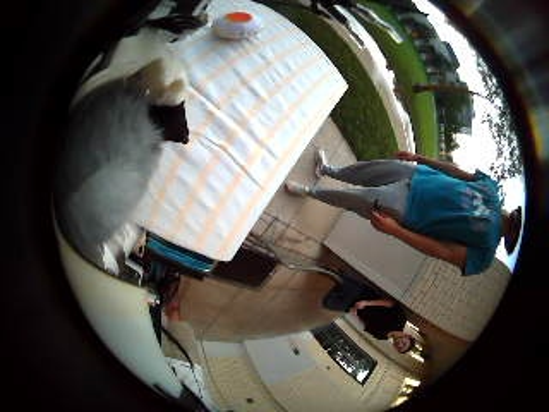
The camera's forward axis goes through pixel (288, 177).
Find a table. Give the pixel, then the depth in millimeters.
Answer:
(249,121), 259 millimeters

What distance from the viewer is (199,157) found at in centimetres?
22.9

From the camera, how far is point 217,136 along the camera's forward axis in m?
0.236

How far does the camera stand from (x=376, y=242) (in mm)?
1165

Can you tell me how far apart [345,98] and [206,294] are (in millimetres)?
2793

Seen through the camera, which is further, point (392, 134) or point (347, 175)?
point (392, 134)

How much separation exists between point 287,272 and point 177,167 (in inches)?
66.78

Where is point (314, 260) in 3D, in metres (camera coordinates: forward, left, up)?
(1.689, -0.391, -0.998)

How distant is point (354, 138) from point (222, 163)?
1.720 metres

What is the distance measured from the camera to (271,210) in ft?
3.931

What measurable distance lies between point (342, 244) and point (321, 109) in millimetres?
1564

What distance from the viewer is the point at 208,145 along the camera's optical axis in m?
0.232

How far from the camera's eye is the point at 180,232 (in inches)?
9.29

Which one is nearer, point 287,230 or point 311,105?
point 311,105

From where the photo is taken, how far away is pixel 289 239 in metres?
1.385

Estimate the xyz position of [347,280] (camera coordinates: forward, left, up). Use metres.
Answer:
(1.263, -0.722, -1.089)

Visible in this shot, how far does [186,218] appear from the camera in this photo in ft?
0.782

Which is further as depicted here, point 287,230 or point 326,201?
point 287,230
